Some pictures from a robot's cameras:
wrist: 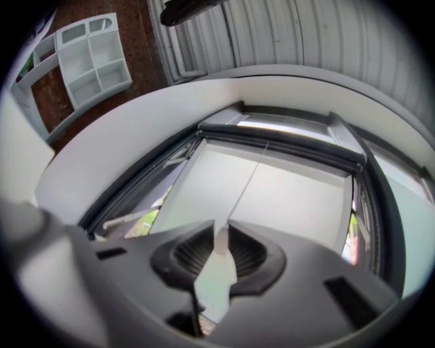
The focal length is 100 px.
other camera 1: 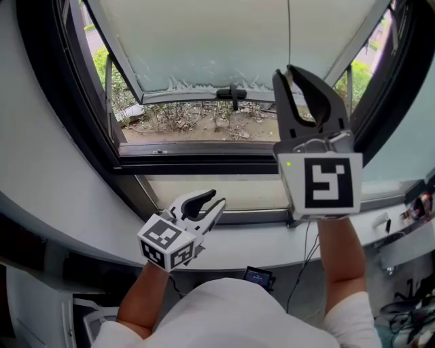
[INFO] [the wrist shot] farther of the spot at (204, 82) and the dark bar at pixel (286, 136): The spot at (204, 82).
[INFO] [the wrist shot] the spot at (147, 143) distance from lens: 42.4 cm.
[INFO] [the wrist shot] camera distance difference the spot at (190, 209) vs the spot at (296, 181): 11.7 cm.
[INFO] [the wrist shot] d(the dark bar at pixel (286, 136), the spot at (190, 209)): 53.5 cm.
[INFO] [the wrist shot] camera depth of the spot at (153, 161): 43.3 cm.
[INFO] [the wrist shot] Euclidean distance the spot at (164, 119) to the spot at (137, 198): 41.2 cm.
